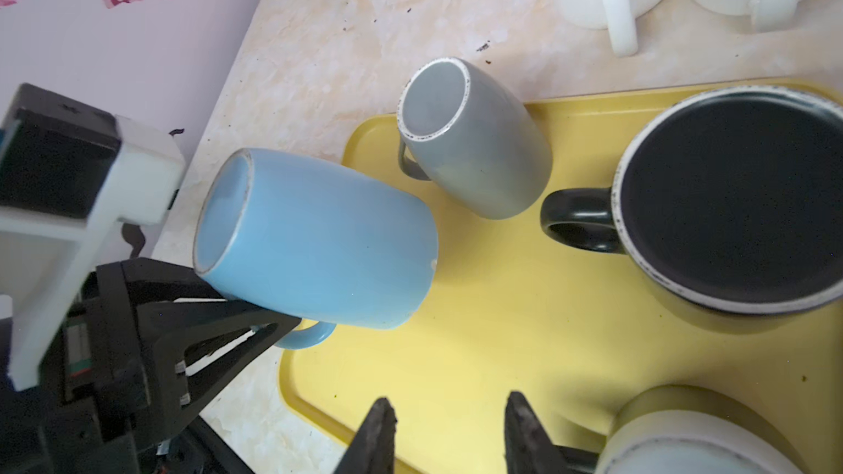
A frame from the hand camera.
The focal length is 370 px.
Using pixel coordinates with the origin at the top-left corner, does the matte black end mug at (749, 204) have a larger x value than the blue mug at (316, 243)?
yes
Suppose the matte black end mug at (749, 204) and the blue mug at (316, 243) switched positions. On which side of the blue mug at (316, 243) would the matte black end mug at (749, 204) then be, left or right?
left
